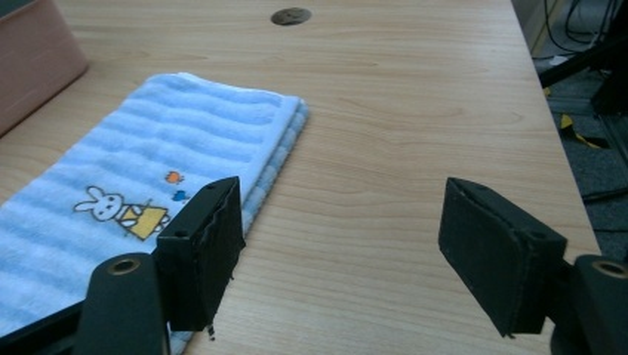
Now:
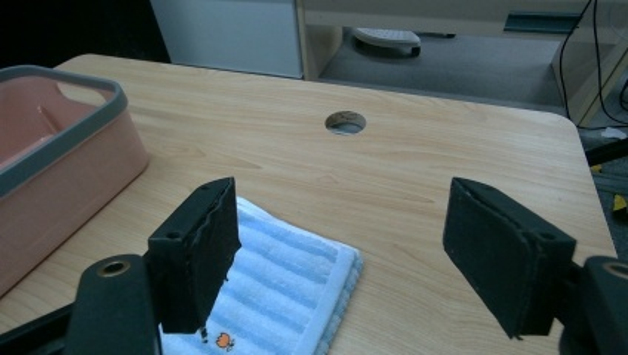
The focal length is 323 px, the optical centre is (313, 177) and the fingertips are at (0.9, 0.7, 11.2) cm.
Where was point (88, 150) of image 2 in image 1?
[11, 31]
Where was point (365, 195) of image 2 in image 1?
[311, 67]
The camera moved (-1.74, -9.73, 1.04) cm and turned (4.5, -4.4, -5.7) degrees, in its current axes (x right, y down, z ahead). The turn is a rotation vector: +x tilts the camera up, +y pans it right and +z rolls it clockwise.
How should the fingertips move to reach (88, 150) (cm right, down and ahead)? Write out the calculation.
In image 1: (11, 31)
Lens distortion: small
Corrected for the turn = (11, 31) rotated by (-4.5, 4.4, 5.7) degrees = (76, 43)
Parallax in y = 43 - 150 = -107 px
Pixels from centre = 43 - 177 = -134 px
Depth = (focal length * move down - pixels from centre * move ahead) / parallax = (323 * (-9.73) - (-134) * 1.04) / (-107) = (-3142.79 - (-139.36)) / (-107) = -3003.43 / (-107) = 28.1 cm
Right of the camera ≈ -19.8 cm
Down from the camera ≈ -2.4 cm
From the fingertips = (right, down, depth) - fingertips = (-19.8, -2.4, 28.1) - (0.9, 0.7, 11.2) = (-20.7, -3.1, 16.9) cm
Between the fingers? no
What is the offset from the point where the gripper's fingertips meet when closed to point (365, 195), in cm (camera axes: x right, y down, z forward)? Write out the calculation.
In image 1: (311, 67)
Lens distortion: small
Corrected for the turn = (311, 67) rotated by (-4.5, 4.4, 5.7) degrees = (345, 96)
Parallax in y = 96 - 195 = -99 px
Pixels from centre = 96 - 177 = -81 px
Depth = (focal length * move down - pixels from centre * move ahead) / parallax = (323 * (-9.73) - (-81) * 1.04) / (-99) = (-3142.79 - (-84.24)) / (-99) = -3058.55 / (-99) = 30.9 cm
Right of the camera = (x - centre x) * depth / focal length = (365 - 313) * 30.9 / 323 = 5.0 cm
Down from the camera = (y - centre y) * depth / focal length = (195 - 177) * 30.9 / 323 = 1.7 cm
From the fingertips = (right, down, depth) - fingertips = (5.0, 1.7, 30.9) - (0.9, 0.7, 11.2) = (4.1, 1.0, 19.7) cm
Between the fingers? no
